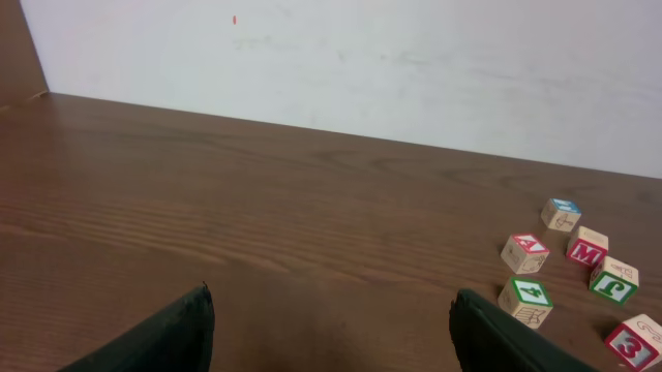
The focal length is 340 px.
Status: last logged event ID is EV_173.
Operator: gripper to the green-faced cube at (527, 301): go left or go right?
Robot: Right
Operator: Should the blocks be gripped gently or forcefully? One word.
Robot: Gently
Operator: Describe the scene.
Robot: A dark brown wooden surface stretches back to a pale wall. Several small wooden letter blocks with coloured faces sit on the right side, and two black gripper fingers show at the bottom edge. The rest of the surface is mostly empty.
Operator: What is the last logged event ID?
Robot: The last logged event ID is EV_173.
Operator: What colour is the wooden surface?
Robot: Dark brown
